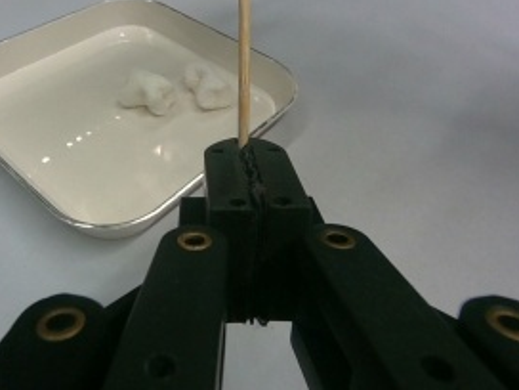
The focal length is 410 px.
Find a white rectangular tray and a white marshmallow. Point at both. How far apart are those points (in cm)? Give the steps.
White rectangular tray: at (105, 159), depth ≈ 20.3 cm
White marshmallow: at (147, 90), depth ≈ 22.9 cm
Offset across the image ≈ 4.2 cm
Depth offset = 22.9 - 20.3 = 2.6 cm
Distance = √(offset across the image² + depth offset²) = √(4.2² + 2.6²) = 4.9 cm
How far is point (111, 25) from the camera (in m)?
0.280
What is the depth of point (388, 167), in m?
0.213
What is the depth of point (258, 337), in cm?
15.0
